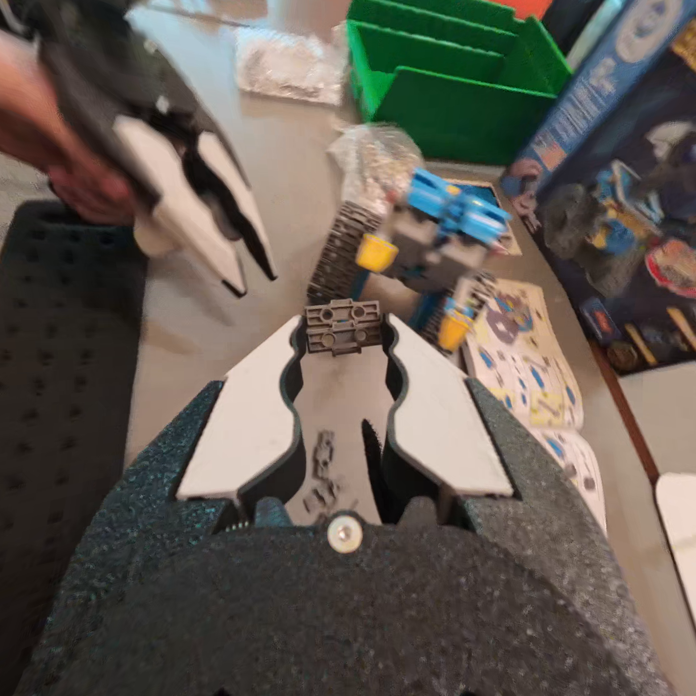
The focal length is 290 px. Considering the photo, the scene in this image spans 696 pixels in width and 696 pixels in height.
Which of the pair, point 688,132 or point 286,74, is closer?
point 688,132

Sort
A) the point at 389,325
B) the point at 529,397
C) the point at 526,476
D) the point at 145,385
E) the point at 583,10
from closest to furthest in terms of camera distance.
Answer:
1. the point at 526,476
2. the point at 389,325
3. the point at 145,385
4. the point at 529,397
5. the point at 583,10

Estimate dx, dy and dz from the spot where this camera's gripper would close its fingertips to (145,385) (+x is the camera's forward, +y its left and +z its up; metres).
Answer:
(0.087, 0.165, -0.046)

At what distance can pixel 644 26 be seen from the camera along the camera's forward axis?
262mm

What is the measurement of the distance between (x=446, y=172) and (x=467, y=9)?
243 mm

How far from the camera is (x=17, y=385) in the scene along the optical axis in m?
0.202

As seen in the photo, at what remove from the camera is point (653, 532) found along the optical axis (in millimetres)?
298

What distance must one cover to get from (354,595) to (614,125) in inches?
18.05

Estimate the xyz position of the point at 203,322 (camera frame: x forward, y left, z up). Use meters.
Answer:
(0.269, 0.133, 0.024)

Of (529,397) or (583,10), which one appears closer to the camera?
(529,397)

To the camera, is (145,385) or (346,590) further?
(145,385)

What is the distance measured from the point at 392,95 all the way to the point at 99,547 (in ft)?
1.463

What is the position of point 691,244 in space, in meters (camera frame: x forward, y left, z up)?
(0.270, -0.318, 0.096)

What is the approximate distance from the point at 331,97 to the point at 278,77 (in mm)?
74

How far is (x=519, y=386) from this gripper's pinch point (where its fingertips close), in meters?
0.240

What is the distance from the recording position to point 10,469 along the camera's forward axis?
185 millimetres

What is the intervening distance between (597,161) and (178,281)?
18.12 inches

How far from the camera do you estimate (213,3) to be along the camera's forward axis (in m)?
0.446

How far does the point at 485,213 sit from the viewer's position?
0.179 metres

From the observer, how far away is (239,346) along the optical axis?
26.9 cm

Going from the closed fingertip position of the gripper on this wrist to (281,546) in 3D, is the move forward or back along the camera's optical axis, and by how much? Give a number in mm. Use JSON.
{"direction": "back", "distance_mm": 102}

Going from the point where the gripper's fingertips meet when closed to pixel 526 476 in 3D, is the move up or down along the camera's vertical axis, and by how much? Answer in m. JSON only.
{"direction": "down", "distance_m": 0.044}

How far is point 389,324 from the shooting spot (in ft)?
0.403

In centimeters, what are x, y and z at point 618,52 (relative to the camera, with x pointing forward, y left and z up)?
(28.2, -26.2, 28.6)

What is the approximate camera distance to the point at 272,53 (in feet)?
1.317

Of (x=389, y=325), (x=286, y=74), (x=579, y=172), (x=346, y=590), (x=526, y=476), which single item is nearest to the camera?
(x=346, y=590)

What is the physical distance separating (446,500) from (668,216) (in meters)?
0.392
